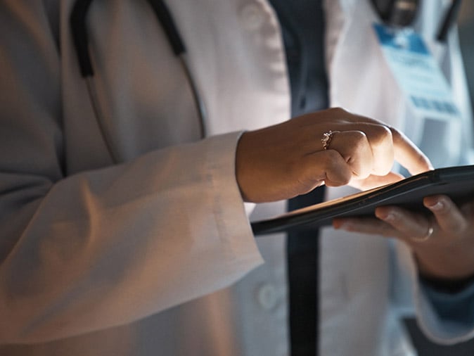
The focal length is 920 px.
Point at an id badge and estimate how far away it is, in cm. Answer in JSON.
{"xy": [417, 73], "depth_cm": 78.3}
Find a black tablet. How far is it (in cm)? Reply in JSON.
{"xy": [434, 184], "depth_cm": 52.5}
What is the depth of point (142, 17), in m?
0.686
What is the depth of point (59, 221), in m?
0.609
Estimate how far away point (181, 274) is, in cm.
60.8
